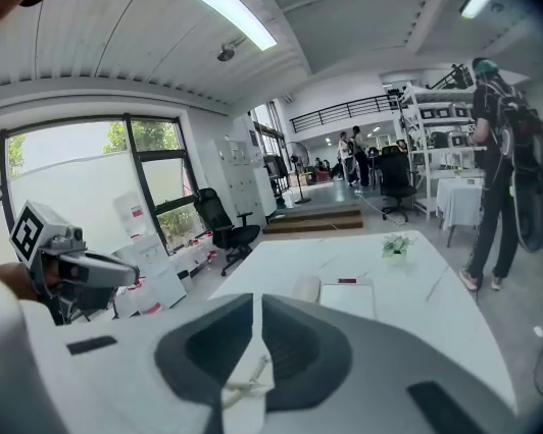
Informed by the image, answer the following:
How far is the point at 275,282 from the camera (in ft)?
1.510

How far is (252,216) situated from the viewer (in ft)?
9.121

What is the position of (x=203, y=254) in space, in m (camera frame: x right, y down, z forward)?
(-0.991, 0.546, 2.094)

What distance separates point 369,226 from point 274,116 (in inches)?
183.26

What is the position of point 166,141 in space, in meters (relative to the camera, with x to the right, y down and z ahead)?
(-1.741, -1.312, 2.135)

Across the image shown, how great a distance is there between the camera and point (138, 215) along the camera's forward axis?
4.172 ft

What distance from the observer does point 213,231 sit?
6.063 ft

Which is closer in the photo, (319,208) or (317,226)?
(317,226)

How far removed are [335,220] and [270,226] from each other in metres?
1.217

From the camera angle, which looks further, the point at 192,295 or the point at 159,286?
the point at 192,295

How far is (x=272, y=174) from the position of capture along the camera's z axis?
416.3 centimetres

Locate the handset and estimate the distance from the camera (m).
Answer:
(308, 288), 0.290 m

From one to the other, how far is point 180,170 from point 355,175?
4.388 m

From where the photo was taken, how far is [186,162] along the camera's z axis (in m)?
2.442

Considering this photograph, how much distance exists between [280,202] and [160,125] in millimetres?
3105

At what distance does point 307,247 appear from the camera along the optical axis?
631 mm

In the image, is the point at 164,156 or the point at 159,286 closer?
the point at 159,286

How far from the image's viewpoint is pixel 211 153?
7.354ft
